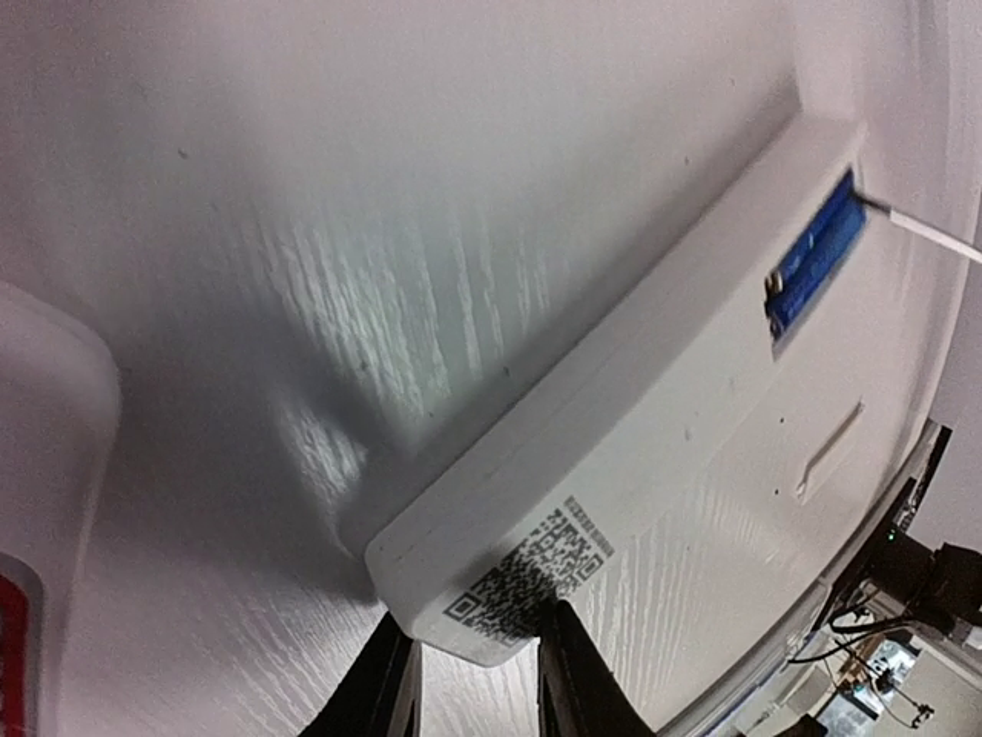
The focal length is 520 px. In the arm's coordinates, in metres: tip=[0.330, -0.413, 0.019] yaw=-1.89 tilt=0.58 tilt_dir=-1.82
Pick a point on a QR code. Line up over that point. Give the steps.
QR code: at (563, 551)
Where the gripper would land: (474, 630)
Offset right in the picture ≈ 0.011 m
Offset up in the picture ≈ 0.024 m
Picture right, in the arm's axes = (cos(yaw), sin(yaw)) = (cos(-1.89), sin(-1.89)) = (-0.314, -0.949)
Picture up, in the arm's axes = (-sin(yaw), cos(yaw)) = (0.949, -0.314)
Move = offset right × picture right + offset up × picture up = 0.011 × (-0.314, -0.949) + 0.024 × (0.949, -0.314) = (0.019, -0.018) m
New position = tip + move = (0.330, -0.413) + (0.019, -0.018) = (0.349, -0.431) m
Length of the move = √(0.019² + (-0.018)²) = 0.026 m
Lined up already (within 0.02 m)? 0.026 ≥ 0.02, so no
